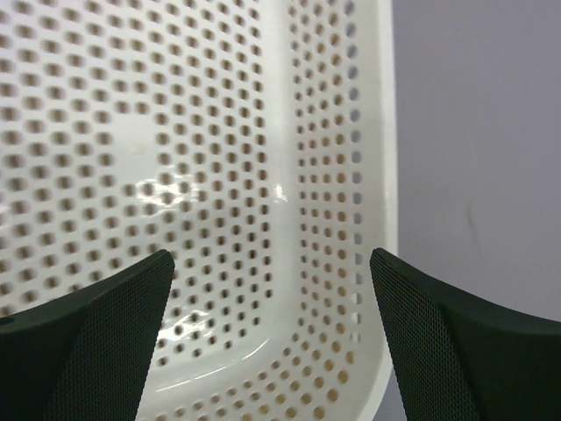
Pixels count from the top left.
Operator: Range to the point at (296, 98)?
1) 113.2 cm
2) 10.9 cm
3) 51.9 cm
4) 23.8 cm
Robot: 4
Operator: Measure how far the point at (97, 324) and the point at (296, 98) are from each other.
1) 19.2 cm
2) 38.8 cm
Robot: 1
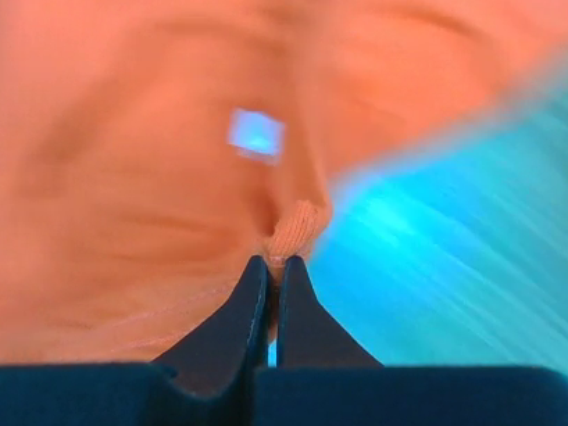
Operator: Range to the point at (25, 124)?
1) 15.8 cm
2) 26.9 cm
Robot: 2
Operator: Measure how far the point at (502, 283) and the point at (100, 140) are from each other.
1) 23.2 cm
2) 44.3 cm
Robot: 1
